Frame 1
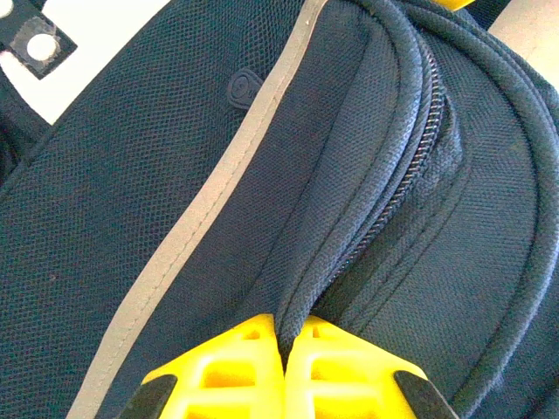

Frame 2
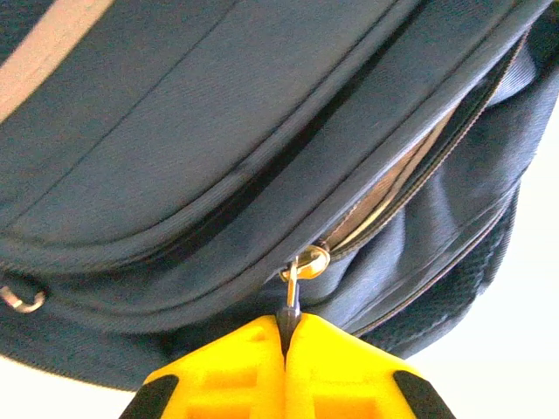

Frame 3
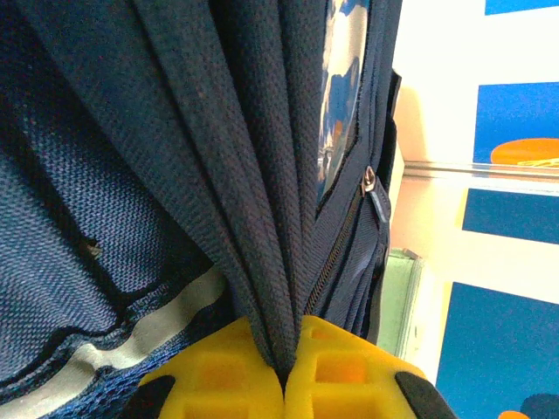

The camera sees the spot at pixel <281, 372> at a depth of 6.7 cm.
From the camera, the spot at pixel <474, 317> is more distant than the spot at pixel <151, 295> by 57.5 cm.
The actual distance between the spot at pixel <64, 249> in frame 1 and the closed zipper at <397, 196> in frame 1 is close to 12.2 cm.
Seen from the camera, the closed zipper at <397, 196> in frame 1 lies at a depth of 8.3 cm.
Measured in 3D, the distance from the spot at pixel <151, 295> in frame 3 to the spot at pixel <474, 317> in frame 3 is 73.2 cm.
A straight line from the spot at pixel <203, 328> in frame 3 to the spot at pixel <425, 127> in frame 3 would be 65.7 cm long.
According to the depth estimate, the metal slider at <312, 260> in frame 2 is 9.3 cm from the camera.
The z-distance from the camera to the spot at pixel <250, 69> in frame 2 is 7.3 cm.
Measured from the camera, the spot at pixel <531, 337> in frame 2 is 25.5 cm away.
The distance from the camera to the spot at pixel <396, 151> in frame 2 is 7.8 cm.
